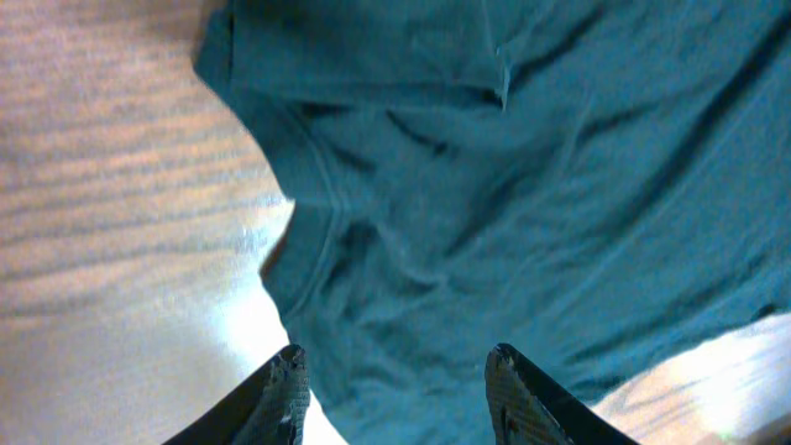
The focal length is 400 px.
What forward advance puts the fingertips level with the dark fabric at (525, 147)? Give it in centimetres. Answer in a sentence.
Depth-wise, along the approach, the dark fabric at (525, 147) lies in front of the fingers by 15.7 centimetres.
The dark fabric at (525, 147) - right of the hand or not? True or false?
True
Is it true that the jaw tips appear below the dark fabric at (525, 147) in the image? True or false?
True.
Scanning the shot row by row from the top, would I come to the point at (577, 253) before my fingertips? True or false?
True.
